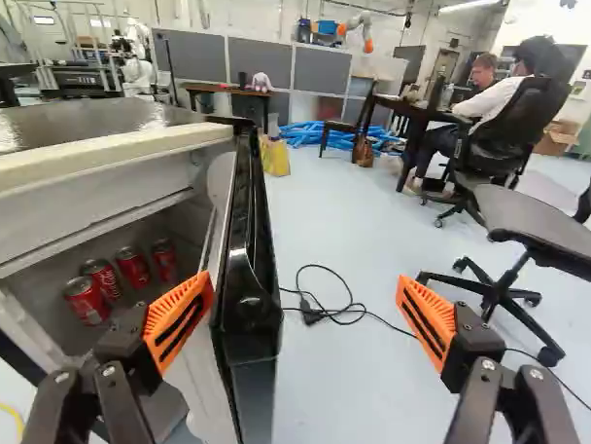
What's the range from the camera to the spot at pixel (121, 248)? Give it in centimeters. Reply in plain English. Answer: Along the camera's viewing axis, the spot at pixel (121, 248) is 59.2 centimeters out.
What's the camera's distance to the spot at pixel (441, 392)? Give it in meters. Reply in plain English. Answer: The z-distance from the camera to the spot at pixel (441, 392) is 0.805 meters.
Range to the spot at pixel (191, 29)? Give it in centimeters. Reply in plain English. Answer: From the lens, the spot at pixel (191, 29) is about 272.6 centimeters away.
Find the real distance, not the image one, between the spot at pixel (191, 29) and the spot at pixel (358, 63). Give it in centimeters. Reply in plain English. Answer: The estimated distance from the spot at pixel (358, 63) to the spot at pixel (191, 29) is 221.4 centimeters.
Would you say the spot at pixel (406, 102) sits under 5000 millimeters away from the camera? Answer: yep
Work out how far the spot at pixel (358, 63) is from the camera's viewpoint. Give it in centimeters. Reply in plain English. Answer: The spot at pixel (358, 63) appears at a camera distance of 343.4 centimeters.
